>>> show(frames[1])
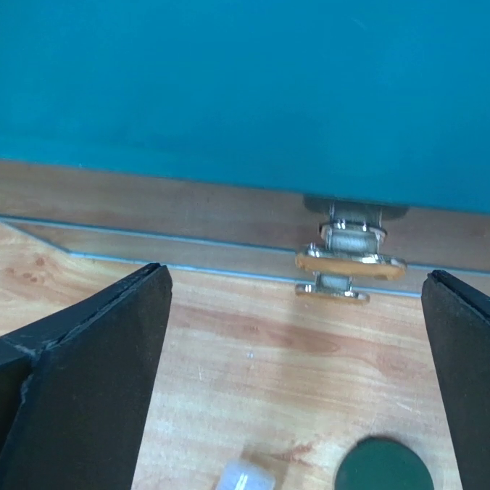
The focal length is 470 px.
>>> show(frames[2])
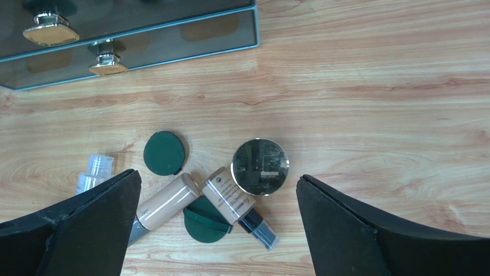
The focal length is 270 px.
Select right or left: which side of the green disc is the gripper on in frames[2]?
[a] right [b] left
[a] right
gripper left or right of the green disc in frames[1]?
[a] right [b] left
[b] left
